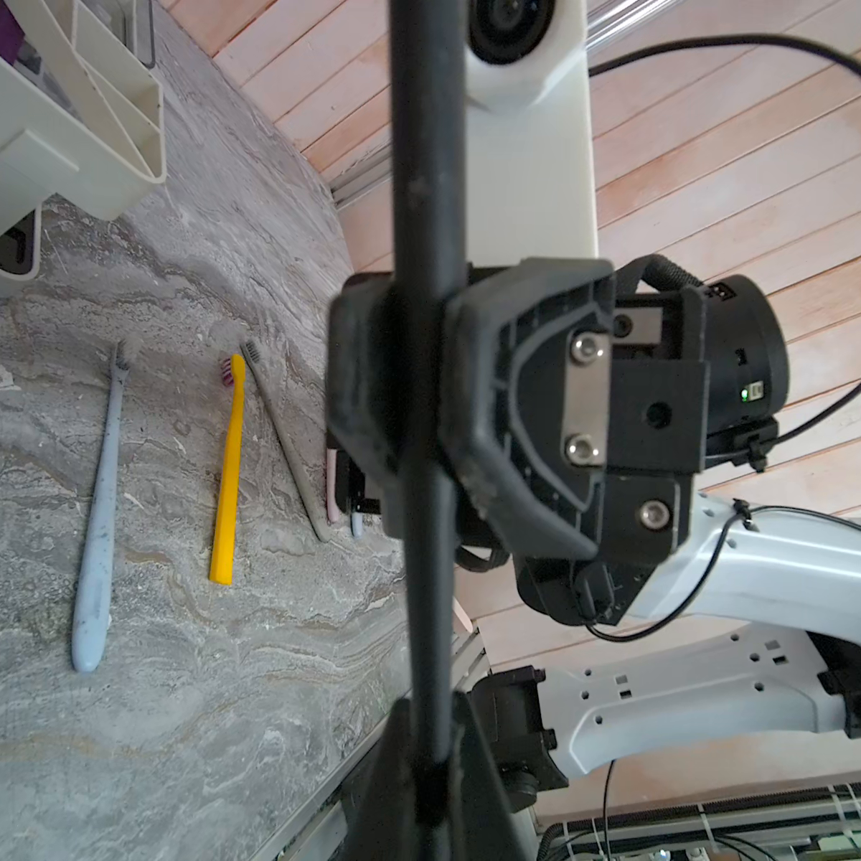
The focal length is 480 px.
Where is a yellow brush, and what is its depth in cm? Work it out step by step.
Pixel: (234, 369)
Opposite edges: (221, 583), (234, 354)
Span in the image = √((234 − 221)² + (583 − 354)²) = 229 px
Real span ≈ 17.2 cm
Distance from the camera = focal length × real span ÷ span in the image = 480 × 17.2 ÷ 229 = 36.1 cm
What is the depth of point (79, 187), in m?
0.206
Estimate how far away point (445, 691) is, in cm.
6.6
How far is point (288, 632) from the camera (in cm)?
36.4
